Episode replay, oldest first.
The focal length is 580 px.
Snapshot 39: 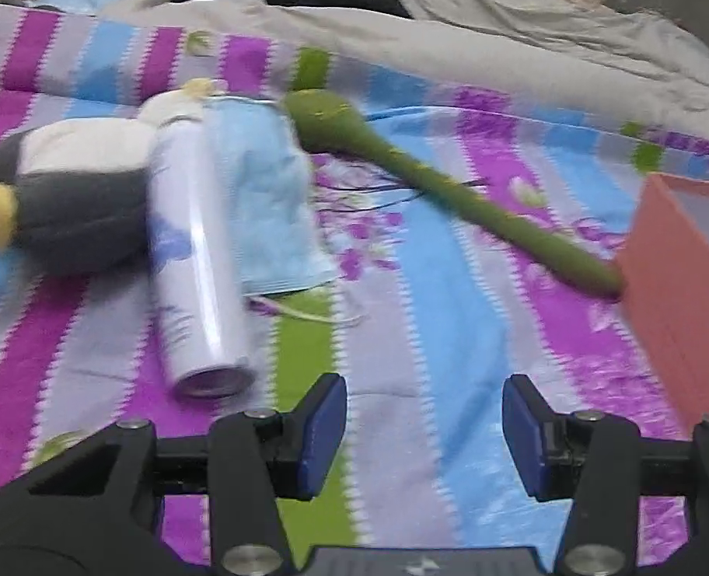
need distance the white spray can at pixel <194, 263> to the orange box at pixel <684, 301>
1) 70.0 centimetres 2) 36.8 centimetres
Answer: 2) 36.8 centimetres
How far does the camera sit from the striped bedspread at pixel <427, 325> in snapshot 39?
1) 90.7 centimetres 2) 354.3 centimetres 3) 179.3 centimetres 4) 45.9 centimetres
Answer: 4) 45.9 centimetres
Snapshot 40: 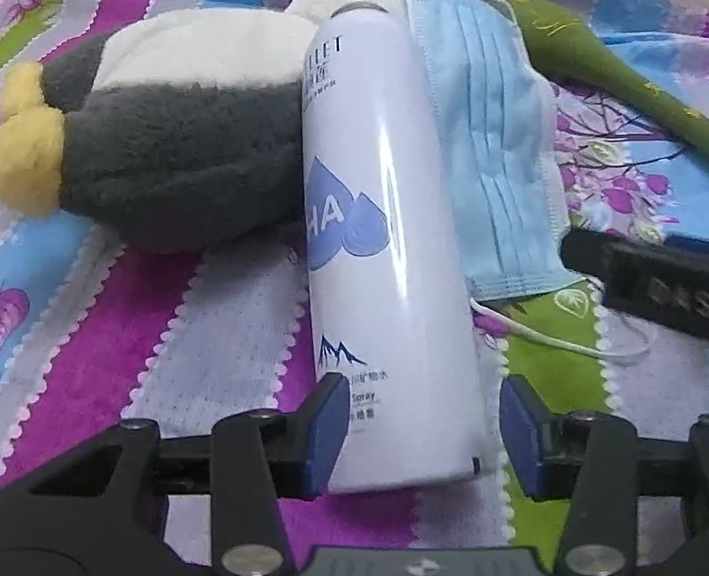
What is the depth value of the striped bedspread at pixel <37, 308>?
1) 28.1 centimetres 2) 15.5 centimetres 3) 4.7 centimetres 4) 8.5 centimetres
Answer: 1) 28.1 centimetres
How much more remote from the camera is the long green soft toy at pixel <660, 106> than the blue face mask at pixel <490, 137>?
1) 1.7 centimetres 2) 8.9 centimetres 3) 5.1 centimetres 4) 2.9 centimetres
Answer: 2) 8.9 centimetres
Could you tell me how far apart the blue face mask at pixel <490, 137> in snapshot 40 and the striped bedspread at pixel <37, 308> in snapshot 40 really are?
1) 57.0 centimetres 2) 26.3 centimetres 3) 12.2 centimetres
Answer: 2) 26.3 centimetres
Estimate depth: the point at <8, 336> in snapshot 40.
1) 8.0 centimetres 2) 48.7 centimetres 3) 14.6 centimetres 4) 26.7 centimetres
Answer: 4) 26.7 centimetres
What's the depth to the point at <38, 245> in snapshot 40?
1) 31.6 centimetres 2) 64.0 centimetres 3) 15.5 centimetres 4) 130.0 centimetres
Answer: 1) 31.6 centimetres
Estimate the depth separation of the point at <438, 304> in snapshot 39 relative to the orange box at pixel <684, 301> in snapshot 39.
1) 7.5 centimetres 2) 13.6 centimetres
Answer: 1) 7.5 centimetres
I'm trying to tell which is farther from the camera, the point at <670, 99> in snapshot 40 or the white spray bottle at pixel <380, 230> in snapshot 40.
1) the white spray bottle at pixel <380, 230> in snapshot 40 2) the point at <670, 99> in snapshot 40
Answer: 2) the point at <670, 99> in snapshot 40
